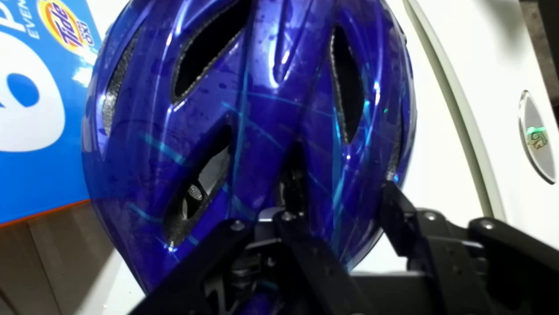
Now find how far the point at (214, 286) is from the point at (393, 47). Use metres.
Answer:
Approximately 0.116 m.
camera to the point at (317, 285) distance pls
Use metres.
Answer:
Approximately 0.082 m.
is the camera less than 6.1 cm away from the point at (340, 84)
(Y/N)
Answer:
N.
